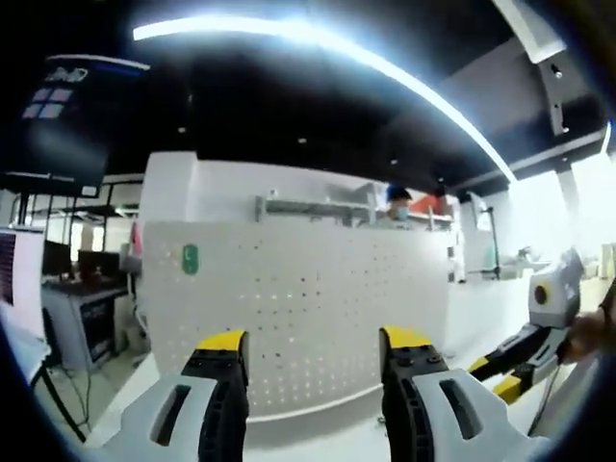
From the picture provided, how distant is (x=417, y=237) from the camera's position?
453 mm

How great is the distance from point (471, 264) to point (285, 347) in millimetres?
5236

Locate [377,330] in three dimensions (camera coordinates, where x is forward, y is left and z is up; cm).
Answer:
(37.5, -13.8, -19.7)

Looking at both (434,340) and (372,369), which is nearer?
(372,369)

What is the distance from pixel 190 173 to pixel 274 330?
2720 mm

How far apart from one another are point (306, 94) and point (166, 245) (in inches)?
88.44

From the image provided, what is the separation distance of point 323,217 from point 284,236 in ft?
8.703

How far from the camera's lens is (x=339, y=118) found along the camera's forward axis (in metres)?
2.247

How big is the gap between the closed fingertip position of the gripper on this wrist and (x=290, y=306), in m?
0.206

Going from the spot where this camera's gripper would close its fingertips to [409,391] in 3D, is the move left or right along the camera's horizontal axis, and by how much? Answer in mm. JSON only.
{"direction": "right", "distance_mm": 34}

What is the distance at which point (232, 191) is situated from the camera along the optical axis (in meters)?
2.642

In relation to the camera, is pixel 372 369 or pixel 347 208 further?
pixel 347 208

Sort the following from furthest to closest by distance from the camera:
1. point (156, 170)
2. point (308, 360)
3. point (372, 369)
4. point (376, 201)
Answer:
1. point (376, 201)
2. point (156, 170)
3. point (372, 369)
4. point (308, 360)

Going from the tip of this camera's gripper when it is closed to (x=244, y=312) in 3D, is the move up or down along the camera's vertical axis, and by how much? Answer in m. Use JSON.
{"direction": "down", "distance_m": 0.069}

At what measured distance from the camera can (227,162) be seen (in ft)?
8.787

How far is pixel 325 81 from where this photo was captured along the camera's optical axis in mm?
1717

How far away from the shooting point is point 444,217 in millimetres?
3733

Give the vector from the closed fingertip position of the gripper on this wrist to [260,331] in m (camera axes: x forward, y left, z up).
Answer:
(0.168, 0.077, -0.103)

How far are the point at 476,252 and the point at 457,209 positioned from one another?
1.231 m

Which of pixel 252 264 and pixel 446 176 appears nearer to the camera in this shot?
pixel 252 264

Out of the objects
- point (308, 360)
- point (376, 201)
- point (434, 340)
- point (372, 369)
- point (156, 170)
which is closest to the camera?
point (308, 360)

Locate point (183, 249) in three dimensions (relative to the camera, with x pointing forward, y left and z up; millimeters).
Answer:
(267, 193, -22)

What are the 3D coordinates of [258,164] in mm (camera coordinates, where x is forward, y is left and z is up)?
(2829, 773, 1044)

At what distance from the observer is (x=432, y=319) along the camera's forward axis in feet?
1.468

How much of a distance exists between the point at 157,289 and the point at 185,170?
2.687 metres

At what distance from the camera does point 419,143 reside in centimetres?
269.4

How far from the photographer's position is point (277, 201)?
2.336m
